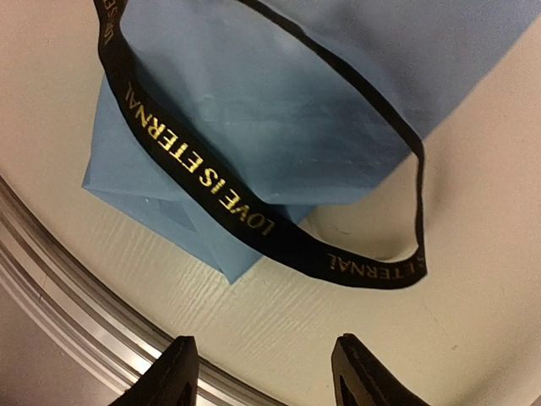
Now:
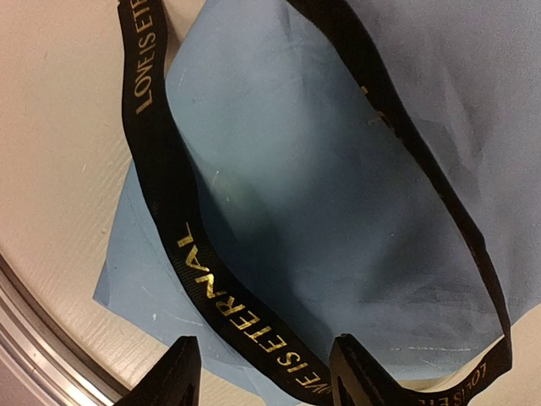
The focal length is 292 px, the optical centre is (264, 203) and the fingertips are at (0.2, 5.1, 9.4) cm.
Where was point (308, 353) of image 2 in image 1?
[224, 170]
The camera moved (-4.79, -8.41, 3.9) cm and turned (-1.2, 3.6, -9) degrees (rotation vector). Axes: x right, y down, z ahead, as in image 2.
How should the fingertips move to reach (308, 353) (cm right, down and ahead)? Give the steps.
Same point in image 1: (224, 170)
Lens distortion: too large to triangulate
Depth: about 10.3 cm
Right of the camera: about 1.7 cm
Down from the camera: about 5.9 cm
From the fingertips = (right, down, depth) - fingertips = (1.7, 5.9, 10.3) - (0.2, 5.1, 9.4) = (1.5, 0.8, 0.9) cm
Would closing now pinch that exact spot? maybe
